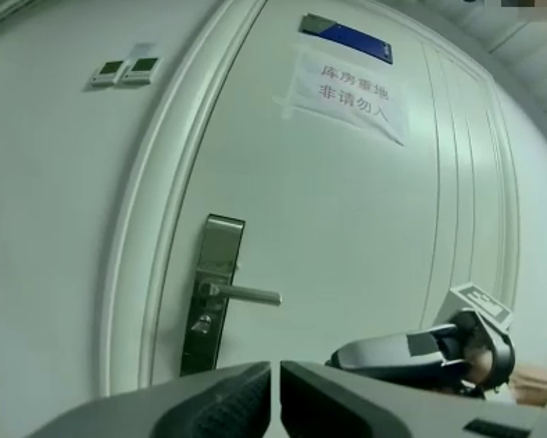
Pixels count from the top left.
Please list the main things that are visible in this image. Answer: Door, handle, paper sign, blue plate, wall controls, gripper
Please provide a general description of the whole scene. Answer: The view looks up at a closed, pale door with a metal lever handle, a paper sign bearing red Chinese characters and a blue plate above it. Two small control panels are mounted on the wall to the left of the door. Dark gripper fingers appear at the bottom edge, and a grey and black device is visible at the lower right.
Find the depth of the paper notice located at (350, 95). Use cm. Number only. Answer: 51.5
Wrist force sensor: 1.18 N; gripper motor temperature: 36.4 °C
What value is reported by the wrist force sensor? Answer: 1.18 N
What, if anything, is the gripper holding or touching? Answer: Nothing visible
